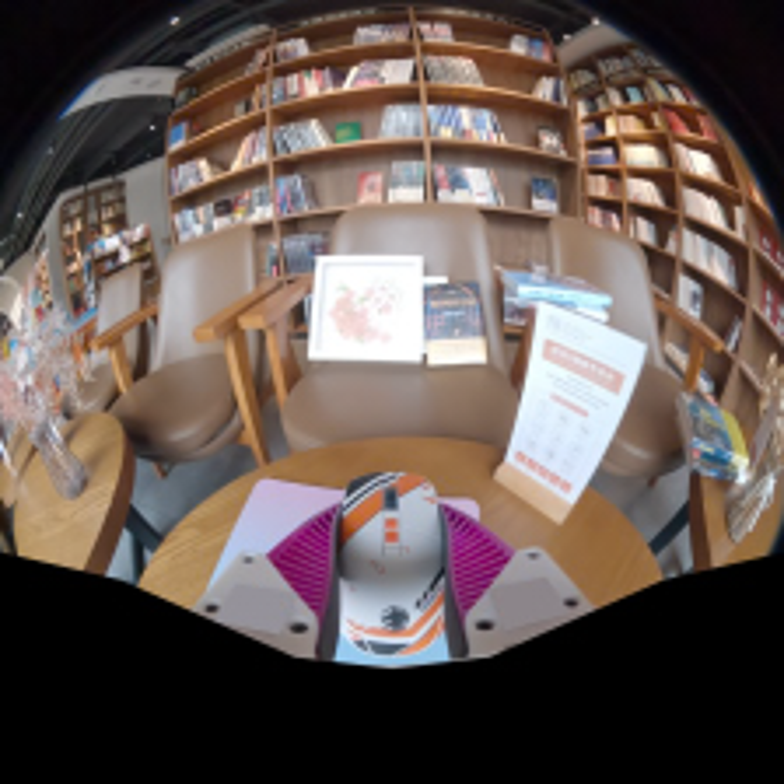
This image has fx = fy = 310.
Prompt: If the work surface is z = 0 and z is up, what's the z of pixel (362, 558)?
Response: Its height is 6.1 in.

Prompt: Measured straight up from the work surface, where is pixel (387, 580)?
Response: It's 5.9 in up.

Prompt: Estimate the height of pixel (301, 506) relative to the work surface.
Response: It's 0.0 in up.

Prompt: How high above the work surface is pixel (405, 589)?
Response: Its height is 5.7 in.

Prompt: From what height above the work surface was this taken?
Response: It's 11.3 in up.

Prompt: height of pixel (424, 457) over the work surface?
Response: It's 0.0 in up.

